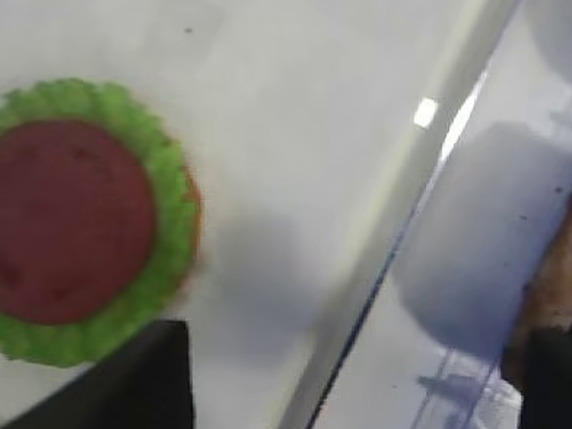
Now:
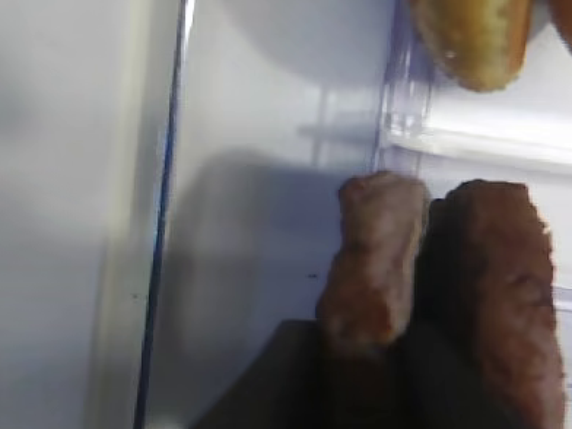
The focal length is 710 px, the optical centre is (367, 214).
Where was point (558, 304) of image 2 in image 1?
out of view
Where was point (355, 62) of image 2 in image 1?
out of view
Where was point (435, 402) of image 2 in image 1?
on the gripper
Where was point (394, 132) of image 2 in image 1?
out of view
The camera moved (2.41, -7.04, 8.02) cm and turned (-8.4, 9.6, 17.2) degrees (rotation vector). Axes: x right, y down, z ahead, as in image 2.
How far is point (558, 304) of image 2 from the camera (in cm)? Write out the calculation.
Match in image 1: out of view, so can't triangulate
Estimated depth ≈ 21.2 cm
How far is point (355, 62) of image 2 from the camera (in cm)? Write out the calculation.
Match in image 1: out of view, so can't triangulate
Estimated depth ≈ 20.0 cm
